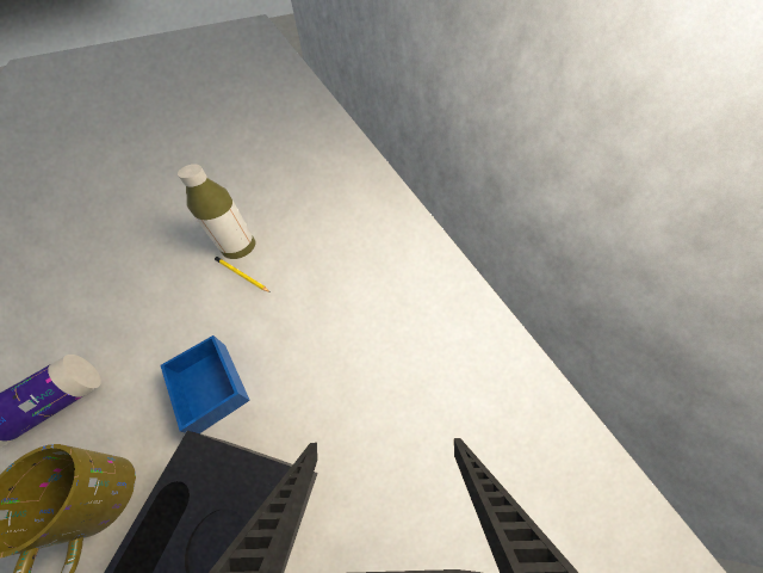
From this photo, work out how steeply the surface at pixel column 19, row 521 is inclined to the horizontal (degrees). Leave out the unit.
87
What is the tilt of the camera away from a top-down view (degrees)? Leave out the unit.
34
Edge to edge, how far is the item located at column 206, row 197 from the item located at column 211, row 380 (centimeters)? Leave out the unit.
15.4
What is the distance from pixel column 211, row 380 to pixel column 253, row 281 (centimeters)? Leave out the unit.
15.0
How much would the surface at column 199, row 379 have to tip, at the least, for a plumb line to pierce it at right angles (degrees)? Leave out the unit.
0
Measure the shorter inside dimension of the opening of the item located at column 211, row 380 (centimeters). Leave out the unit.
5.8
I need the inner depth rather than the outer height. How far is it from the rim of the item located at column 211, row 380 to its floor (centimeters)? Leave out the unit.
2.9
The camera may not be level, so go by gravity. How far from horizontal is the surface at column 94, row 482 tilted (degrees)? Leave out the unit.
86
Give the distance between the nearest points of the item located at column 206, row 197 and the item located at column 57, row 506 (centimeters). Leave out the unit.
28.1
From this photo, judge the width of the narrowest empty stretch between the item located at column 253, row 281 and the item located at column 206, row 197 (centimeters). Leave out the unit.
0.7
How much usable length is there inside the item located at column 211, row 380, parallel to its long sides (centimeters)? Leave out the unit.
8.3
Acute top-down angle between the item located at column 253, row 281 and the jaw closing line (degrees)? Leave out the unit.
35
